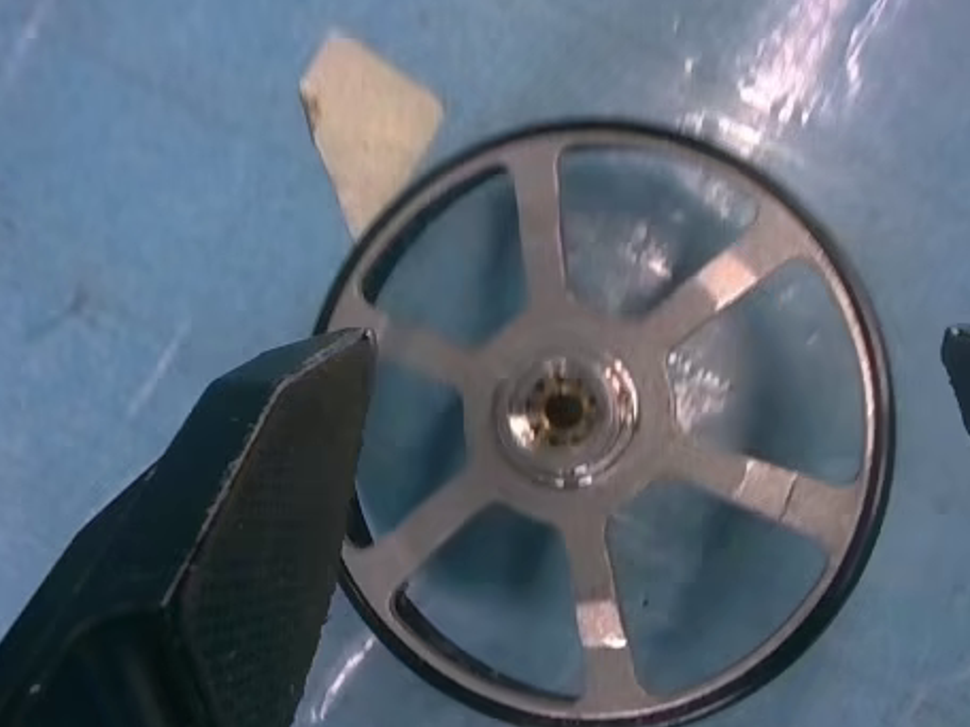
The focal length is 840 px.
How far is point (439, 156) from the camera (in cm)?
14.6
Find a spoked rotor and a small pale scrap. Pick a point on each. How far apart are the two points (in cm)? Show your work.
Spoked rotor: pixel (605, 417), depth ≈ 13.1 cm
Small pale scrap: pixel (373, 122), depth ≈ 14.7 cm
Gap in the image plane ≈ 6.3 cm
Depth gap = 14.7 - 13.1 = 1.6 cm
Distance = √(gap in the image plane² + depth gap²) = √(6.3² + 1.6²) = 6.5 cm
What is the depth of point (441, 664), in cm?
13.0
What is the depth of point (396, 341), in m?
0.139
